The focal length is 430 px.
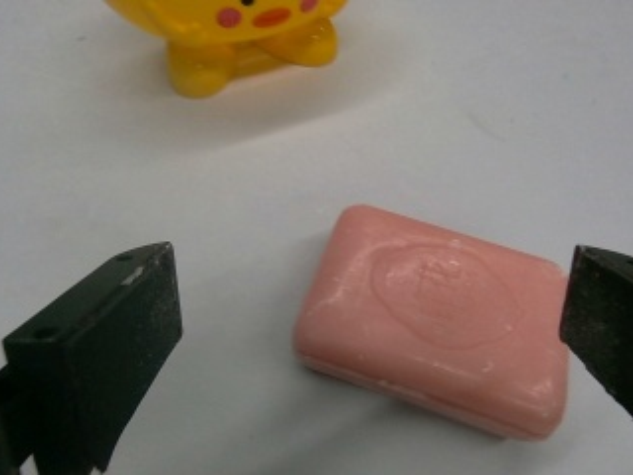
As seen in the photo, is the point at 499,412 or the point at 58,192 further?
the point at 58,192

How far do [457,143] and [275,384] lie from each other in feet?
0.44

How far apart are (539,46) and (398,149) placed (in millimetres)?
127

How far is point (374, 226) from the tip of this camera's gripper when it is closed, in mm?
27

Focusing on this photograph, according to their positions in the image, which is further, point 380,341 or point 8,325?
point 8,325

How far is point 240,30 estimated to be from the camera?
0.585 ft

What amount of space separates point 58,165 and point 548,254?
203mm

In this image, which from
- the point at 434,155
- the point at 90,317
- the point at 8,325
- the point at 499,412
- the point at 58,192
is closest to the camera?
the point at 90,317

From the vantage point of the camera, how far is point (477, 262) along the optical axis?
132 millimetres

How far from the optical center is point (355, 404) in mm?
134

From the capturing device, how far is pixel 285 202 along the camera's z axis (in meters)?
0.17

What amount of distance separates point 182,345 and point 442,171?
128 millimetres

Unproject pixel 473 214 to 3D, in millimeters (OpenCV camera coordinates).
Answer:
(65, -9, 176)

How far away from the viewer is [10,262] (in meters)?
0.16

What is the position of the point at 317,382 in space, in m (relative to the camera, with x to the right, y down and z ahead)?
(0.000, 0.047, 0.137)

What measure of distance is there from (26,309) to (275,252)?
0.09 m

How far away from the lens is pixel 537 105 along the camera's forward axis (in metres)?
0.22

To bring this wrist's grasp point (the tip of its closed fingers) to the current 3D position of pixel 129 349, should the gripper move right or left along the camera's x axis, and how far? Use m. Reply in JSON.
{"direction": "left", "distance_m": 0.046}

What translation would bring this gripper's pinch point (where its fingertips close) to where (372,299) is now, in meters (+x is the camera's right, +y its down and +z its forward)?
(0.003, 0.010, 0.010)

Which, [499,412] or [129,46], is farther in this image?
[129,46]

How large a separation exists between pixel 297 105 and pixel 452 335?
0.440ft

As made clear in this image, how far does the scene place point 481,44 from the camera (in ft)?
0.80

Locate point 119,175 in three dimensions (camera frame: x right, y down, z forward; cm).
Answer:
(-8.1, -2.6, 17.9)

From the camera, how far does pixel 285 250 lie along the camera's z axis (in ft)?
0.54

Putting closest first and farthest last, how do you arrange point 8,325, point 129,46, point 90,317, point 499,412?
point 90,317
point 499,412
point 8,325
point 129,46

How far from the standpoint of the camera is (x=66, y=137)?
0.19 meters

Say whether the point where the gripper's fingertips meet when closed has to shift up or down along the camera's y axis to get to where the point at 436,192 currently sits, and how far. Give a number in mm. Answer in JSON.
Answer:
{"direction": "up", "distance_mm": 27}
